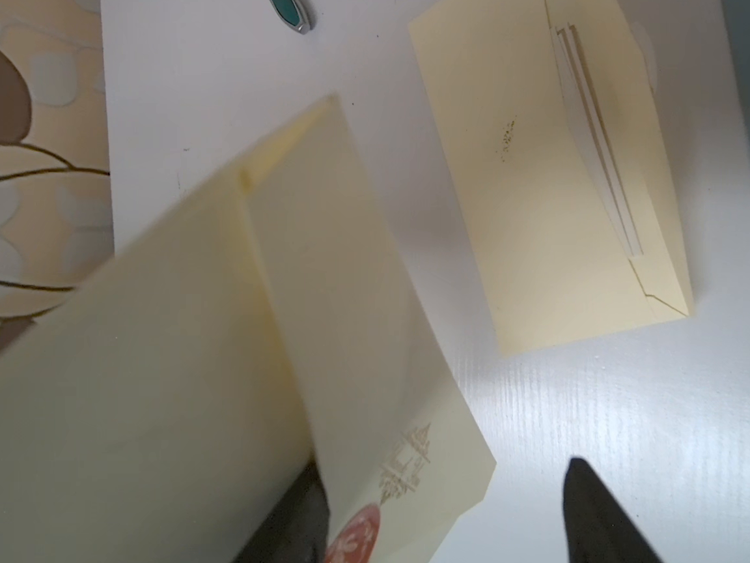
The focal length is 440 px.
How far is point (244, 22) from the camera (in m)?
0.396
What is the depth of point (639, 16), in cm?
23.3
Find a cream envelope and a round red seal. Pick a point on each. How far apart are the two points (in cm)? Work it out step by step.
Cream envelope: at (528, 49), depth ≈ 26.3 cm
Round red seal: at (349, 549), depth ≈ 10.7 cm
Offset across the image ≈ 19.2 cm
Depth offset = 26.3 - 10.7 = 15.6 cm
Straight-line distance = √(offset across the image² + depth offset²) = √(19.2² + 15.6²) = 24.7 cm
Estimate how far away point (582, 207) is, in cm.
25.1
